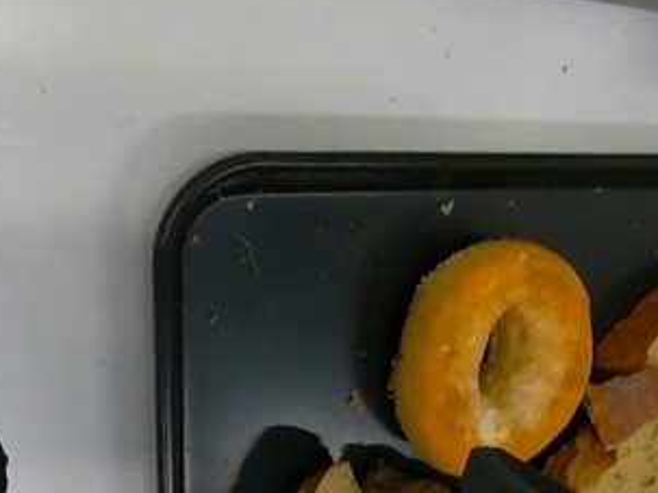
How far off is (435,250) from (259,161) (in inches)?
3.79

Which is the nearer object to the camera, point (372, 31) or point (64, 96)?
point (64, 96)

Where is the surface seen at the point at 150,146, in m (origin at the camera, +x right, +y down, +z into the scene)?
(-0.063, -0.035, 0.304)

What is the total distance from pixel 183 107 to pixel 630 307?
23.3 centimetres

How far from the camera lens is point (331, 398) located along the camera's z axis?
348 mm

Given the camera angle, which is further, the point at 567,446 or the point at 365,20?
the point at 567,446

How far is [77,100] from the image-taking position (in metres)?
0.290

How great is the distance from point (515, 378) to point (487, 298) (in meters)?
0.042

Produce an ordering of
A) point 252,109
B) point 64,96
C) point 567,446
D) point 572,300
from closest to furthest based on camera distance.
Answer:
point 64,96
point 252,109
point 572,300
point 567,446

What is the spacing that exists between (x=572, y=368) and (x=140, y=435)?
0.578ft

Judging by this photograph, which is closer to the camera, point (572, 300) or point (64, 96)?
point (64, 96)

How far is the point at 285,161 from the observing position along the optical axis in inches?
11.91

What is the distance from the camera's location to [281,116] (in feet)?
1.060

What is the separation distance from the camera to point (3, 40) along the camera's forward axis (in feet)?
0.913

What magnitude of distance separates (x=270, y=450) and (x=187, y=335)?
0.061 m

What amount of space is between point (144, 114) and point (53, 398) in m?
0.106

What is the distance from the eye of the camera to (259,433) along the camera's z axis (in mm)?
336

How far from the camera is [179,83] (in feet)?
1.000

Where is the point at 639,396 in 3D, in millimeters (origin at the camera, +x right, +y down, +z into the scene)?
(134, 65, 373)

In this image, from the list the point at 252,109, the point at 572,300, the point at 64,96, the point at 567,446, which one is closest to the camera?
the point at 64,96

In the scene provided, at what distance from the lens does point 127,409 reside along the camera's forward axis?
12.27 inches

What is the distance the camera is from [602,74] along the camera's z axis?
1.257ft

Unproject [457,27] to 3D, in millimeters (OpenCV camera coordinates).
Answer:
(49, -84, 349)
